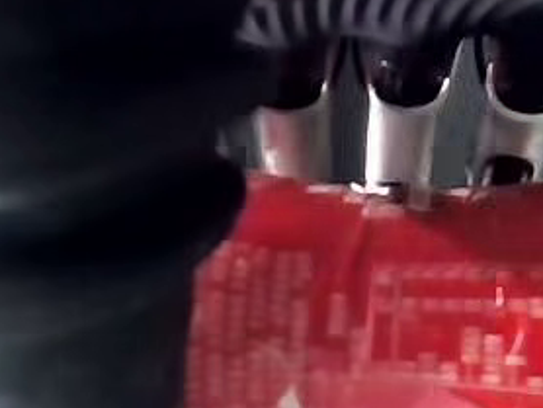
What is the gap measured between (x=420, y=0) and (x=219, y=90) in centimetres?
3.1

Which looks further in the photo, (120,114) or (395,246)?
(395,246)

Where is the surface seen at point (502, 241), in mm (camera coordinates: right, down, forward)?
(37, 6, 93)

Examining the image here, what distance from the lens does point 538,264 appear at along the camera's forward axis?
9.0 centimetres

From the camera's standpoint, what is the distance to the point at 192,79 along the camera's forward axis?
0.055 meters

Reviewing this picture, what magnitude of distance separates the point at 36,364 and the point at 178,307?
16 millimetres

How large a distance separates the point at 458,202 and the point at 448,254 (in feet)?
0.042

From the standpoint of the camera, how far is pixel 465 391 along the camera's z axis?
3.38 inches

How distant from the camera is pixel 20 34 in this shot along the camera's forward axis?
4.5 cm

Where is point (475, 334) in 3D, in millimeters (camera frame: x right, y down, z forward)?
(31, 20, 87)

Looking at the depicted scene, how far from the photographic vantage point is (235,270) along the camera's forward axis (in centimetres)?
9.3

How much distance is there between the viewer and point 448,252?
0.304 feet

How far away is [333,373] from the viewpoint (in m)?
0.089

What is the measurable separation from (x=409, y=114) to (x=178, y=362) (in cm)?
8.0

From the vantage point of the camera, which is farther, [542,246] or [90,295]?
[542,246]

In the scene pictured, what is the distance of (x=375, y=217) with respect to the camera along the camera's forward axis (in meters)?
0.099

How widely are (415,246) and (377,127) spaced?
0.152 feet

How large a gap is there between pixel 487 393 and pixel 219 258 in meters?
0.046

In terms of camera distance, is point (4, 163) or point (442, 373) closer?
point (4, 163)

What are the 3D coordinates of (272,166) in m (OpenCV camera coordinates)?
(0.000, -0.008, 0.140)

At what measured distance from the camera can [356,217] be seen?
99mm
